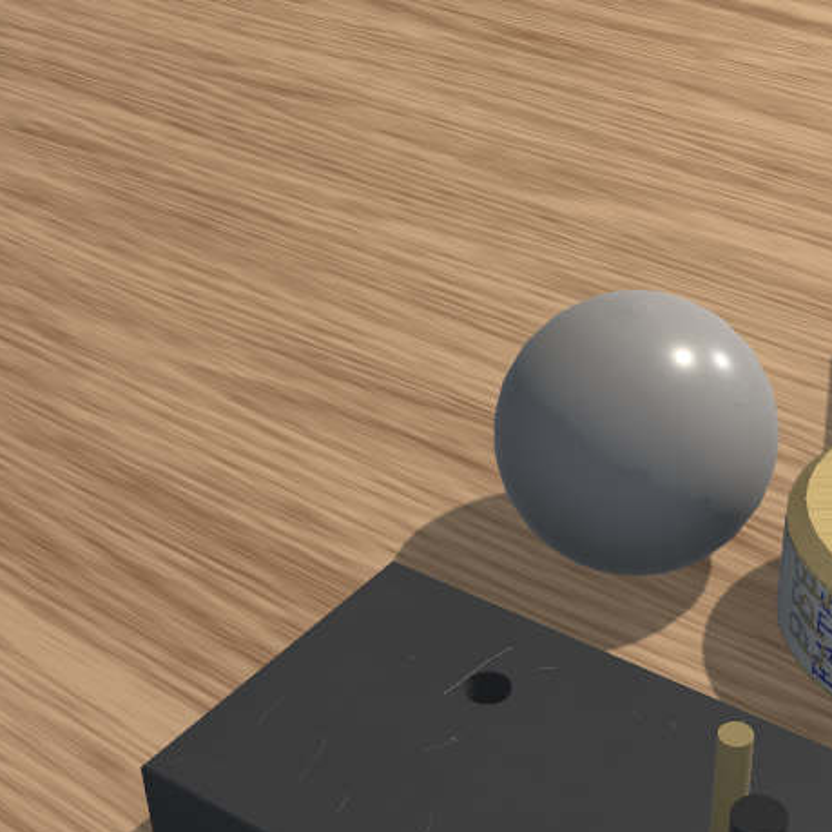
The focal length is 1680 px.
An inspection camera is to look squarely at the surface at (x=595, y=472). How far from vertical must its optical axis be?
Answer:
~76°.
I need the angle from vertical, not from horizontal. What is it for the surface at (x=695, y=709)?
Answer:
~90°.
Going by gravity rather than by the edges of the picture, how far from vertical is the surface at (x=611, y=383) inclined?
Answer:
~53°.
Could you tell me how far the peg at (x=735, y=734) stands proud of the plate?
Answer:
~3.4 cm.
